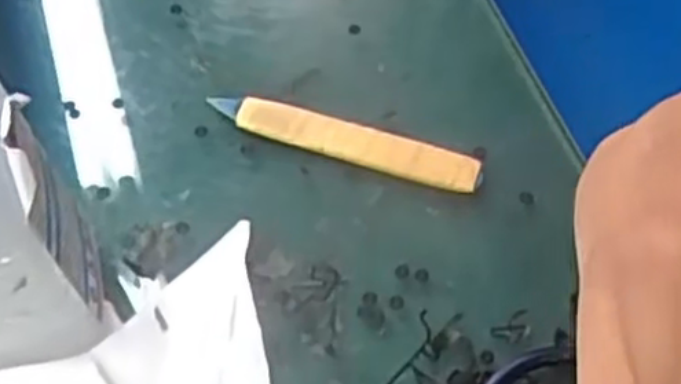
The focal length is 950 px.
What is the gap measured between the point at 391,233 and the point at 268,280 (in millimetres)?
47

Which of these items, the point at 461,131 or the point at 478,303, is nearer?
the point at 478,303

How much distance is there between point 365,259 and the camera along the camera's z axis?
0.346 metres

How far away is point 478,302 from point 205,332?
3.74 inches

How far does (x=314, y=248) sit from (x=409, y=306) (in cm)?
4.2

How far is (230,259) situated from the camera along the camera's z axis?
349 mm

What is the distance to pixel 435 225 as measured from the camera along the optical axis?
1.150ft

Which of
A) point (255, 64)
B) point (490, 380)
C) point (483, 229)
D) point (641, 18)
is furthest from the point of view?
point (641, 18)

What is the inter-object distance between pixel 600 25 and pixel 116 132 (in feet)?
2.508

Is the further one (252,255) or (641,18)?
(641,18)

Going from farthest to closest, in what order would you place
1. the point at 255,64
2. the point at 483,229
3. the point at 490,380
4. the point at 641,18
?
the point at 641,18 → the point at 255,64 → the point at 483,229 → the point at 490,380

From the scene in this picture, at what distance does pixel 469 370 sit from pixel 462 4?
17.3 cm

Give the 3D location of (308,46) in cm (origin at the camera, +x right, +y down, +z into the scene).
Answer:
(-1.3, -6.2, 40.3)

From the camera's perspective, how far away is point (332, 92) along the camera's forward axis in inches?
15.24

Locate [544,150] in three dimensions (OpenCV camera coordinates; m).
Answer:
(0.080, -0.016, 0.367)

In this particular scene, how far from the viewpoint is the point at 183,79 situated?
399 millimetres

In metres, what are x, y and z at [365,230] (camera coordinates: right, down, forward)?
(0.009, 0.014, 0.351)

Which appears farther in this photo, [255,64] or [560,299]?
[255,64]

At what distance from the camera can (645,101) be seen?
59.69 inches

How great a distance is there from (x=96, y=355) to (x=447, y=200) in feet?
0.439

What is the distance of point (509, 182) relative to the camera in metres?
0.359

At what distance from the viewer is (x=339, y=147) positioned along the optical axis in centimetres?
36.8

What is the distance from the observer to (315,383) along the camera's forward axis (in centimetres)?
32.3
